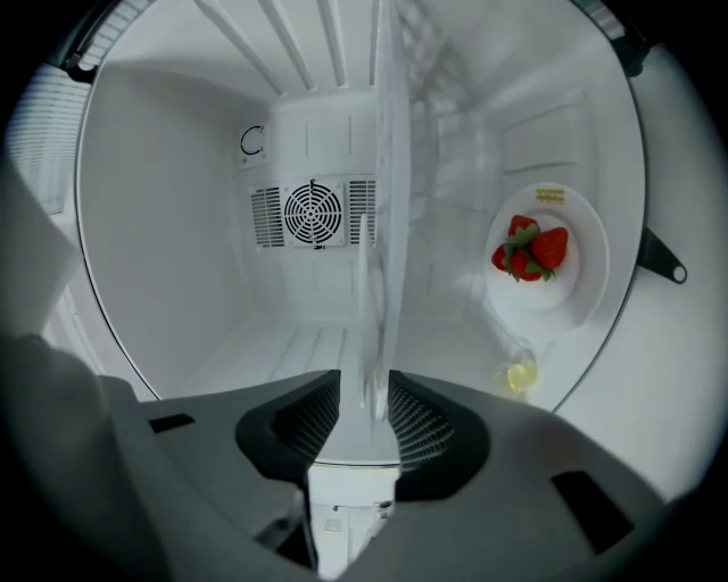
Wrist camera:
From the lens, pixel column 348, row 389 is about 170 mm away.
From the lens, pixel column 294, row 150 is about 187 mm away.
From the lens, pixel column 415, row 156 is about 194 mm away.
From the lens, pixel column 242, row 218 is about 217 mm away.
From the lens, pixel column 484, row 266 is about 231 mm away.
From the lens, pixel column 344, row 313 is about 283 mm away.
